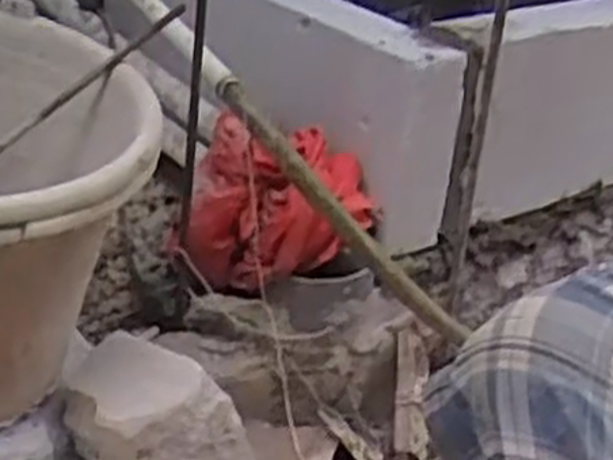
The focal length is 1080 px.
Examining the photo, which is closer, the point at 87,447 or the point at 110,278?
the point at 87,447

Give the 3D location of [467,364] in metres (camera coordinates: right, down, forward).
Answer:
(0.083, 0.070, 0.556)

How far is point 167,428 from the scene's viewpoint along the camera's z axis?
73.6 centimetres

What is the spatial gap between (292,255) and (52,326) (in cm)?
32.0

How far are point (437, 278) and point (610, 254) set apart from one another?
28.8 cm

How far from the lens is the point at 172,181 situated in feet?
3.66

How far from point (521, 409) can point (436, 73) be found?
0.51 meters

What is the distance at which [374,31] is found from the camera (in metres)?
0.99

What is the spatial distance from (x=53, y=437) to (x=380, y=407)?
41.5cm

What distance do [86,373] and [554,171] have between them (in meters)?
0.60

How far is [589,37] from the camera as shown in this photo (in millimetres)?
1086

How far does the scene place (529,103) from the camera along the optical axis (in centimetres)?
105.5

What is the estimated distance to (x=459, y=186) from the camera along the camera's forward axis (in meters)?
1.06

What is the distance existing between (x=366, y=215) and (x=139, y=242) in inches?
9.45

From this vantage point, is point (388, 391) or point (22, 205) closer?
point (22, 205)

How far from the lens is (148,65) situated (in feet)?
3.69

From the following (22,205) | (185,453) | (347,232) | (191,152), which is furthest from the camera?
(191,152)

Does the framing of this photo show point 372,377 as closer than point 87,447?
No

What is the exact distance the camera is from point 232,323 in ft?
3.28

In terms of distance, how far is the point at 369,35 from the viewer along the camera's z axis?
38.83 inches

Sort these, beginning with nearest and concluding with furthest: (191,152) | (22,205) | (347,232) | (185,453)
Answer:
1. (22,205)
2. (185,453)
3. (347,232)
4. (191,152)

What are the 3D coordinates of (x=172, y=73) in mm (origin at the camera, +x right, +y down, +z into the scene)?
(-139, -161, 1129)

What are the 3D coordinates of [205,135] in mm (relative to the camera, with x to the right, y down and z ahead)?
(-109, -102, 1166)
